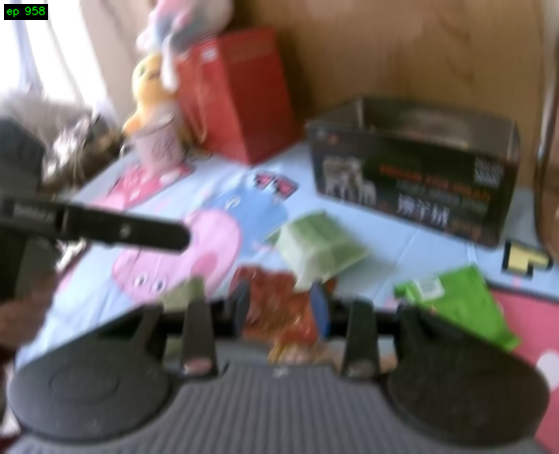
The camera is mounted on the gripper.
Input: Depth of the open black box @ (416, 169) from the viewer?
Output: 200 mm.
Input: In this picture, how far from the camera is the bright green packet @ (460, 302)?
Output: 142 mm.
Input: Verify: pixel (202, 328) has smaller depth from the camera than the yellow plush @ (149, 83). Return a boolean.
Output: True
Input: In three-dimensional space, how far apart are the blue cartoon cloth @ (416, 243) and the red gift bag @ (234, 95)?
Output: 282 mm.
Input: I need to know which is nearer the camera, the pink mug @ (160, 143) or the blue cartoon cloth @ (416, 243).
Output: The blue cartoon cloth.
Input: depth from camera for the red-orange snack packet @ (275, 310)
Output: 183 mm.
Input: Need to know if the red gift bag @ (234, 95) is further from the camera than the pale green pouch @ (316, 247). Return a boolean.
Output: True
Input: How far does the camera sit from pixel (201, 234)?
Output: 290 mm.
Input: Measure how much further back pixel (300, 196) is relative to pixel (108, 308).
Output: 72 mm.
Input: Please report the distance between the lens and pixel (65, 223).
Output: 105 mm.
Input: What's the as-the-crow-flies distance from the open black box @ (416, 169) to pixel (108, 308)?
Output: 315 mm.
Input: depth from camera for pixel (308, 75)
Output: 371 mm.
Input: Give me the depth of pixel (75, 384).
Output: 39 mm.
